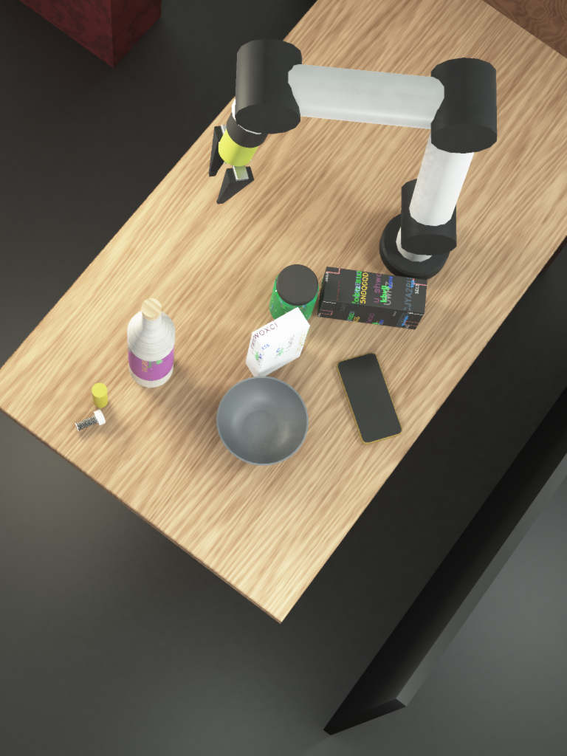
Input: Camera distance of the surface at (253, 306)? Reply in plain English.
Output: From the viewpoint of this photo, the surface at (253, 306) is 2.48 metres away.
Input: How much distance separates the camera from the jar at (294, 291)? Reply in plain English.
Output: Along the camera's viewing axis, the jar at (294, 291) is 2.37 metres out.
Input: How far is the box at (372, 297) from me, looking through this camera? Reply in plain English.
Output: Seen from the camera, the box at (372, 297) lies at a depth of 2.41 metres.
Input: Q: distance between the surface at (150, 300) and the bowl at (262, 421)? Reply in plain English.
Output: From the surface at (150, 300) to the bowl at (262, 421) it is 0.37 metres.
